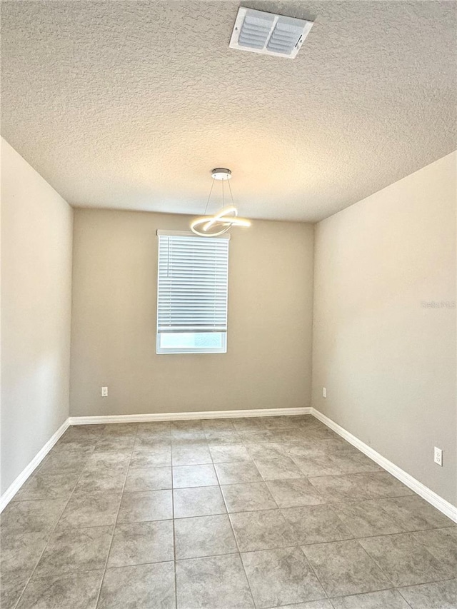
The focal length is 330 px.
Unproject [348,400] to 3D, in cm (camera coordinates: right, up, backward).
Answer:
(131, -104, -356)

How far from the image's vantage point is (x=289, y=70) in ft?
5.01

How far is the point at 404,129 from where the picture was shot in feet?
6.62

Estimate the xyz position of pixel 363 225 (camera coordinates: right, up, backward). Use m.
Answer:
(1.39, 0.81, -3.35)

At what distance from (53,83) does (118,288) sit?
2570 mm

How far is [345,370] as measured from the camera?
144 inches

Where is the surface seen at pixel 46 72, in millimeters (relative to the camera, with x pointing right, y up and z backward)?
(-868, 1108, -1558)

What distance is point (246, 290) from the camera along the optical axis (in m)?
4.31

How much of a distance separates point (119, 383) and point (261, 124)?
326 cm

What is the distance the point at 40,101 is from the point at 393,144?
2184mm

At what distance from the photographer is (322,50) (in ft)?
4.62

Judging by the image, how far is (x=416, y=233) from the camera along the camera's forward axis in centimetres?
264

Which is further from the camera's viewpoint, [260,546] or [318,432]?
[318,432]

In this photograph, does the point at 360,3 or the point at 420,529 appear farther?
the point at 420,529

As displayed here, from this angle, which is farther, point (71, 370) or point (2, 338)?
point (71, 370)

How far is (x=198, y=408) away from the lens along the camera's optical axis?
4.18 m

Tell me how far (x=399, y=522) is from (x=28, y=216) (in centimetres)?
356

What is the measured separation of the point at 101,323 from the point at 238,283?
5.84ft

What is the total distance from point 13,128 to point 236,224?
166cm

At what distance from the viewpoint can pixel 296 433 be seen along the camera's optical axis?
12.3 feet

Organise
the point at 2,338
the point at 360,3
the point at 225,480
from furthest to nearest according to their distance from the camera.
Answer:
the point at 225,480 → the point at 2,338 → the point at 360,3

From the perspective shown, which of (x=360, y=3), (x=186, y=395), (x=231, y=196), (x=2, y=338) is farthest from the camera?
(x=186, y=395)

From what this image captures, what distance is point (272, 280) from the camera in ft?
14.3
